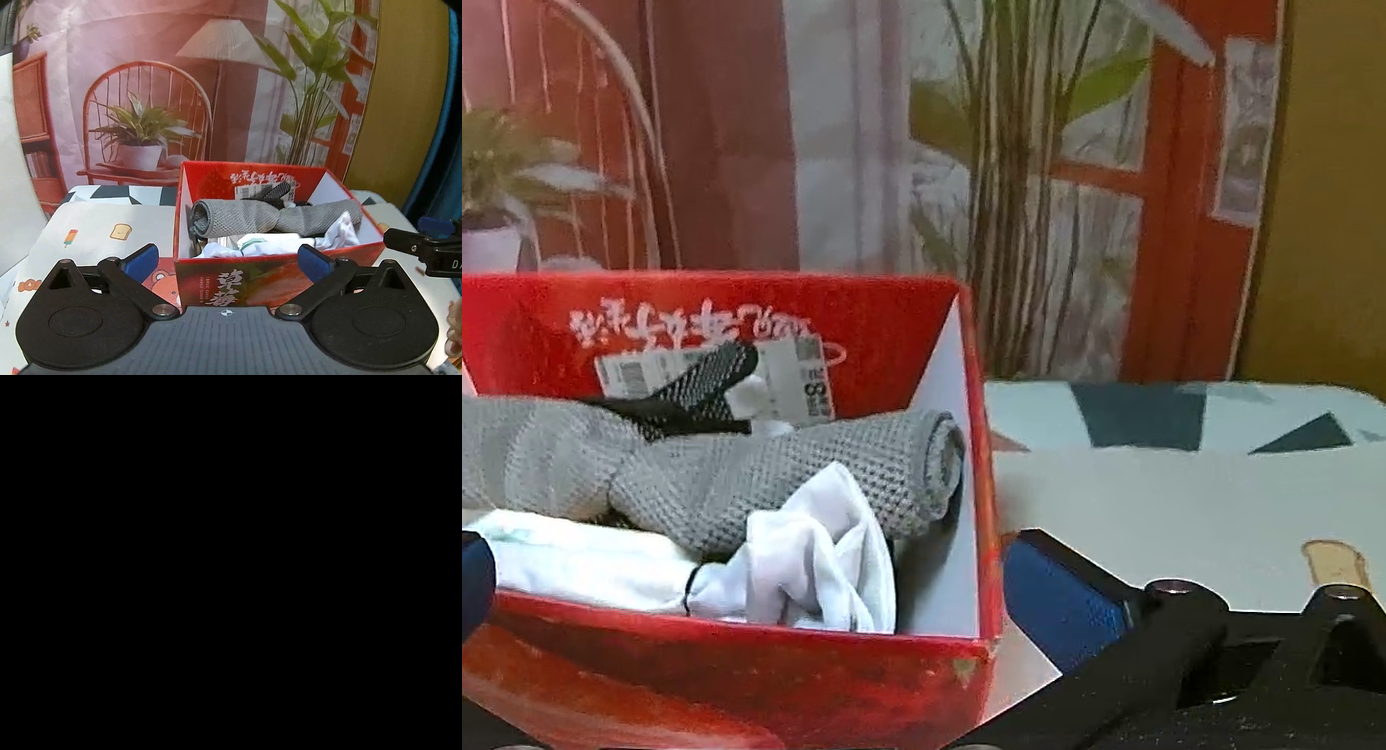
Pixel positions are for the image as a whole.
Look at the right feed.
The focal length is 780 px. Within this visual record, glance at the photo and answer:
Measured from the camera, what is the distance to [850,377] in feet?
1.452

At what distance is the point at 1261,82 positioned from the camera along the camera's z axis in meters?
0.586

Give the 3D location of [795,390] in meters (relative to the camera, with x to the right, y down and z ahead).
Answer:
(-0.073, 0.008, 0.444)

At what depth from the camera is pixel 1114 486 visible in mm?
488

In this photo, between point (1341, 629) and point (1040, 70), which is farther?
point (1040, 70)

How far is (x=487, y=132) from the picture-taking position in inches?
24.44

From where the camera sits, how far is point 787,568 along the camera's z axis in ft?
0.813

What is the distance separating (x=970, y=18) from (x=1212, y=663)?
1.912 ft

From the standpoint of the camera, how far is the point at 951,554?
0.941ft

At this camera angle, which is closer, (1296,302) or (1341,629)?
(1341,629)

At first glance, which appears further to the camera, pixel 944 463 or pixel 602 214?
pixel 602 214

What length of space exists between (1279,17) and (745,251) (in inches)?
20.37

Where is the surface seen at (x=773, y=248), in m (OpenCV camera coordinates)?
(-0.134, -0.114, 0.687)

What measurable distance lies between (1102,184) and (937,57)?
17.3cm

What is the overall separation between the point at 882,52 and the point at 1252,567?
1.520 ft

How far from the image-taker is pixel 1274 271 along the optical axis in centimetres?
66.5

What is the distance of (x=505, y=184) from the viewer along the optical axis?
65.0cm
